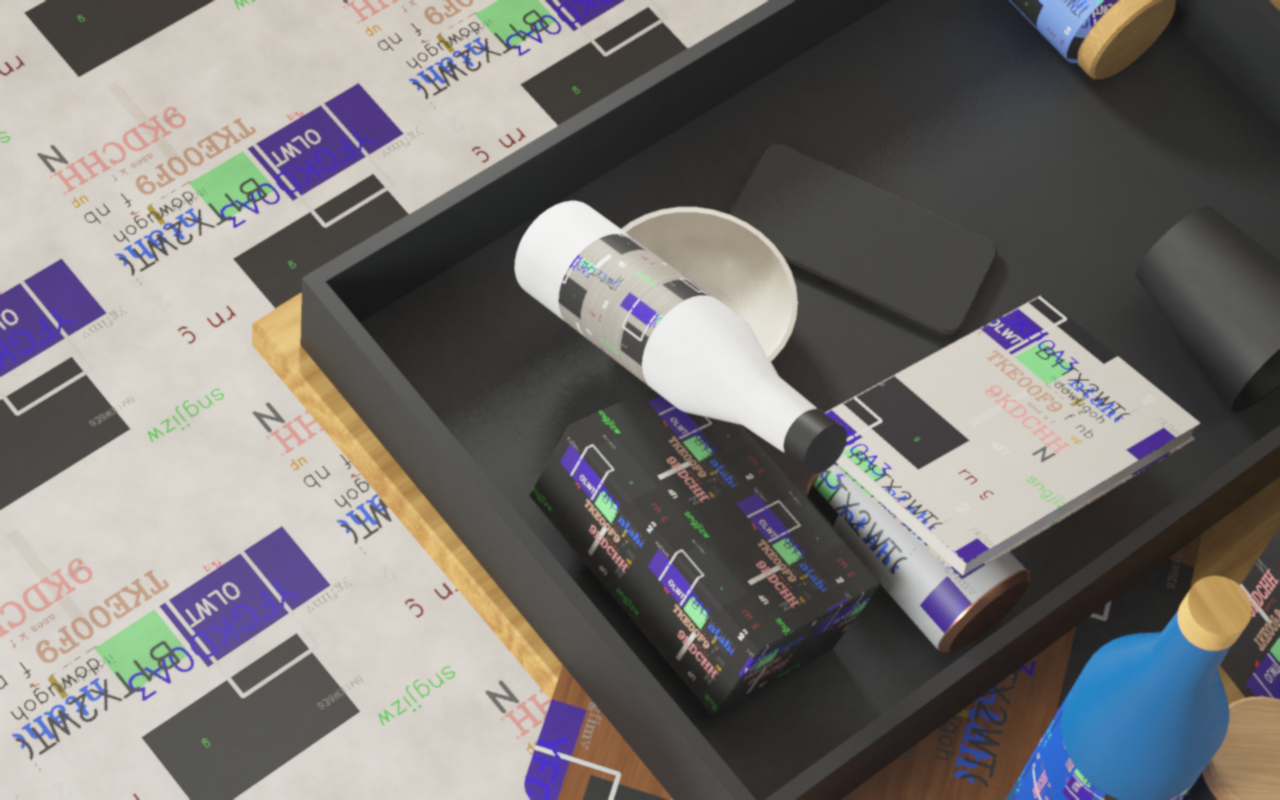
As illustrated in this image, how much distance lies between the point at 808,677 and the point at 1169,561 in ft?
0.752

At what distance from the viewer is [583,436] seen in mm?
1620

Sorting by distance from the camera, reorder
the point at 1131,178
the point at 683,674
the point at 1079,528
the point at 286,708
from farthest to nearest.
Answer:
1. the point at 286,708
2. the point at 1131,178
3. the point at 1079,528
4. the point at 683,674

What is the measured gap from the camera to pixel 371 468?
5.605 feet

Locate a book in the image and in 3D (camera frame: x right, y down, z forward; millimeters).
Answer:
(1005, 435), at (202, 20, 1660)

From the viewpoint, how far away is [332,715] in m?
2.638

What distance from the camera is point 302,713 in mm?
2635

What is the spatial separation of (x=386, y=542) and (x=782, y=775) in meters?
1.133

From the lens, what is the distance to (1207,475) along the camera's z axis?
5.769ft

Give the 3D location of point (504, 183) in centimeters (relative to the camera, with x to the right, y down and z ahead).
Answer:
(-7.8, -12.4, 172.8)

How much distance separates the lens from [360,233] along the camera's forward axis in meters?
2.879

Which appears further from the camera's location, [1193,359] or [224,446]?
[224,446]

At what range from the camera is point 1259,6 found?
183.9 cm

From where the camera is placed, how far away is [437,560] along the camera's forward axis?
1702mm

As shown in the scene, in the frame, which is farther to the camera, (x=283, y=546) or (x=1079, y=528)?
(x=283, y=546)

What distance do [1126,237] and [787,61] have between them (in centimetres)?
23.6

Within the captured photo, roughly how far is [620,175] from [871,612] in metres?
0.317

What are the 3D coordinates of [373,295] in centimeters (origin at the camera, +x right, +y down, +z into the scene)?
(-15.3, -6.0, 172.7)
